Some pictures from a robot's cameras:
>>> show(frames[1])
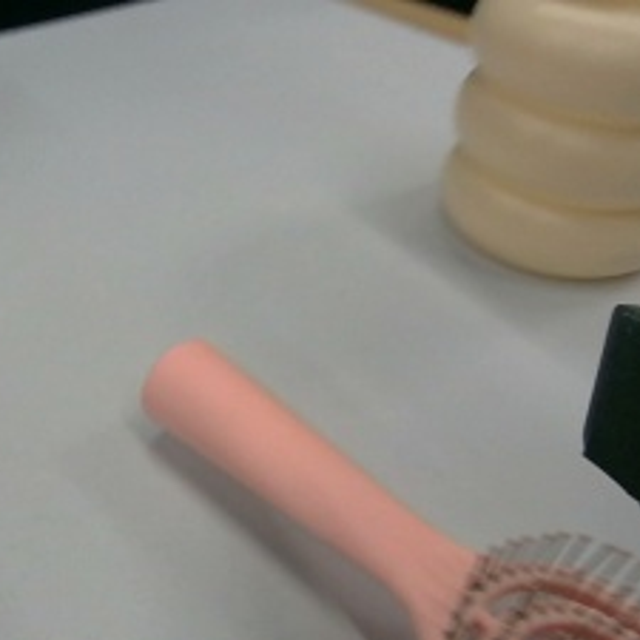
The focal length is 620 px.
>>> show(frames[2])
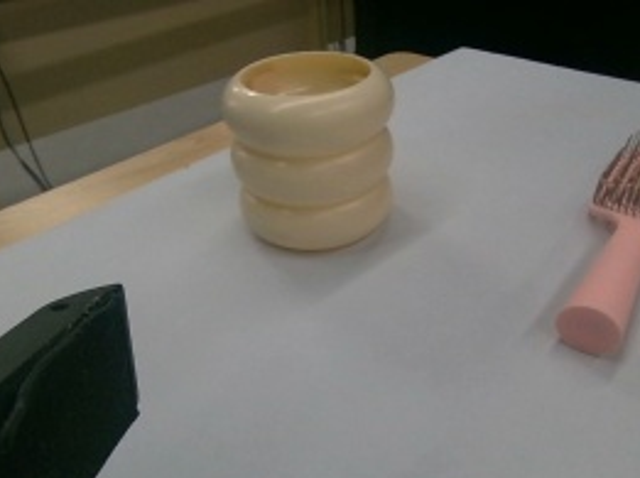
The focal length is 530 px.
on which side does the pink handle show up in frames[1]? left
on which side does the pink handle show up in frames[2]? right
